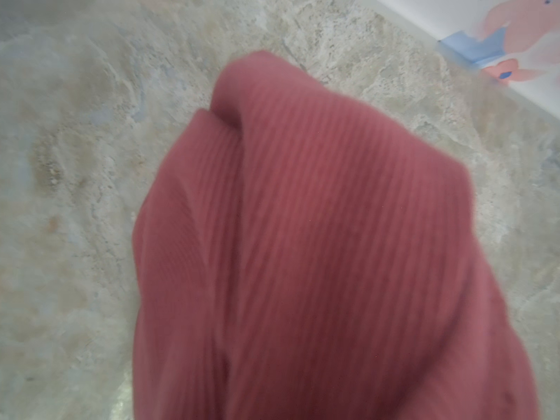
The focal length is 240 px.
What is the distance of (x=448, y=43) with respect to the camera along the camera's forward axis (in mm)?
207

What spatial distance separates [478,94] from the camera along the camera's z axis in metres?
0.20

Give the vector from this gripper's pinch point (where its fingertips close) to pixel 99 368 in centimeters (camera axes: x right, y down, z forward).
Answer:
(-8.9, 2.2, 2.3)

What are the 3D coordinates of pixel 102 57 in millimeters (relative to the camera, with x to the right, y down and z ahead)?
(-94, -75, 124)

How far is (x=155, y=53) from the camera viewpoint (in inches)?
5.19

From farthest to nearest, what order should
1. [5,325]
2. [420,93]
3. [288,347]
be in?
1. [420,93]
2. [5,325]
3. [288,347]

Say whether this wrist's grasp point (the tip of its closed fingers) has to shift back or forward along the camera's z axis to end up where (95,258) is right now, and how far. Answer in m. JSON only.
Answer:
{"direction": "forward", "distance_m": 0.025}

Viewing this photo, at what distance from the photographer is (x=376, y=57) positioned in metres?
0.17

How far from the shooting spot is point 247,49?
147 millimetres

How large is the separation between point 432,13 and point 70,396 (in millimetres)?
337

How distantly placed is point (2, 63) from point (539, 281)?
39.6cm

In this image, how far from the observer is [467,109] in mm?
197

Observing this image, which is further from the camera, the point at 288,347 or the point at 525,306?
the point at 525,306

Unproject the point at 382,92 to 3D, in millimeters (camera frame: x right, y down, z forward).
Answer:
(74, -79, 174)

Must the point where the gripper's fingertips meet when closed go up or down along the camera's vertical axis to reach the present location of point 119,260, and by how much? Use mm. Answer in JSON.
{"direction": "up", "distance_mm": 28}

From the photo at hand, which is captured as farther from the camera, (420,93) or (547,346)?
(547,346)

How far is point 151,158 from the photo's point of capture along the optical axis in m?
0.13

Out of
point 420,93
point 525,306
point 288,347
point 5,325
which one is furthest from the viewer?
point 525,306

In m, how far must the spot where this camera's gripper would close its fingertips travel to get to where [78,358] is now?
0.10

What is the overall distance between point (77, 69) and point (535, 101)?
0.37 metres

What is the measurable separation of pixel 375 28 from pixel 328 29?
0.04 metres

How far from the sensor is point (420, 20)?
198 mm

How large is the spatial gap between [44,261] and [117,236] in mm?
33

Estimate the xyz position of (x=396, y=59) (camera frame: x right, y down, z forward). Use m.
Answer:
(0.086, -0.105, 0.179)

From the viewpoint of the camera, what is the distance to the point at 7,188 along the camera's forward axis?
110mm

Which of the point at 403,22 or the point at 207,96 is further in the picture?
the point at 403,22

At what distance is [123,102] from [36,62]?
4.1 cm
